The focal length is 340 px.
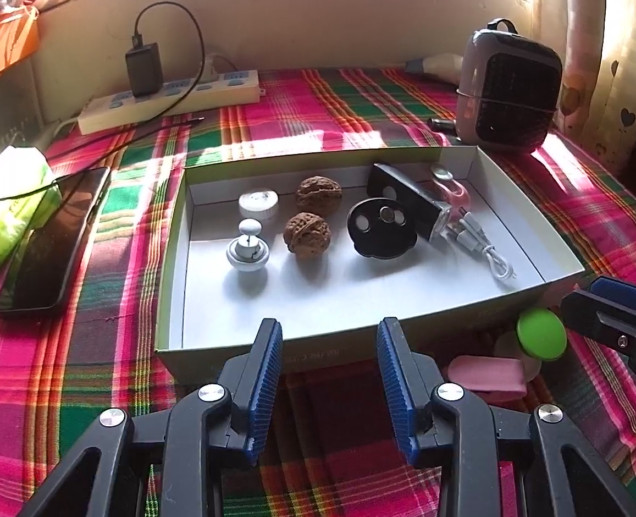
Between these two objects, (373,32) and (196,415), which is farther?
(373,32)

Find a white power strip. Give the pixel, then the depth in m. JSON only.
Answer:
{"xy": [165, 102], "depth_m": 0.366}

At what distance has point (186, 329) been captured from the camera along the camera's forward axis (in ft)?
0.58

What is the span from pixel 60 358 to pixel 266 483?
0.14 meters

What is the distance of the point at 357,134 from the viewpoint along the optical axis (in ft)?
1.11

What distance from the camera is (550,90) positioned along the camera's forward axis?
0.26 meters

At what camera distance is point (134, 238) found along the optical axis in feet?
0.75

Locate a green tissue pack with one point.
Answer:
(0, 214)

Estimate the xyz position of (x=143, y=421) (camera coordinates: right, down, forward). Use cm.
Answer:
(-4.4, 4.2, 7.1)

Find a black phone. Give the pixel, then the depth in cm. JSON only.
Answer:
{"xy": [49, 247], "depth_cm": 20.9}

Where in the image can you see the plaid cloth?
(27, 390)

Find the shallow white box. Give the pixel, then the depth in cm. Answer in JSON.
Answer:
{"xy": [511, 192], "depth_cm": 22.7}

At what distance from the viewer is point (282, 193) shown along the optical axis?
0.844 feet

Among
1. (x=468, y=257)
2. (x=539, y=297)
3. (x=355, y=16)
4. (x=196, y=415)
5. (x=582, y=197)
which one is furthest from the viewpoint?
(x=355, y=16)

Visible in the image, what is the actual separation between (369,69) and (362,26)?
0.267ft

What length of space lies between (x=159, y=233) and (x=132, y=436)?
190 mm

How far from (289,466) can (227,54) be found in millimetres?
542

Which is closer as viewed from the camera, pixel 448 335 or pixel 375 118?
pixel 448 335

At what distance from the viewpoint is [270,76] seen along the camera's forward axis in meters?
0.47

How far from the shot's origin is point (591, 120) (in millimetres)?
629

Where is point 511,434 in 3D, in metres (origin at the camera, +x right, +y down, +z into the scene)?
(0.046, 0.043, 0.064)

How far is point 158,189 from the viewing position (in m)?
0.27
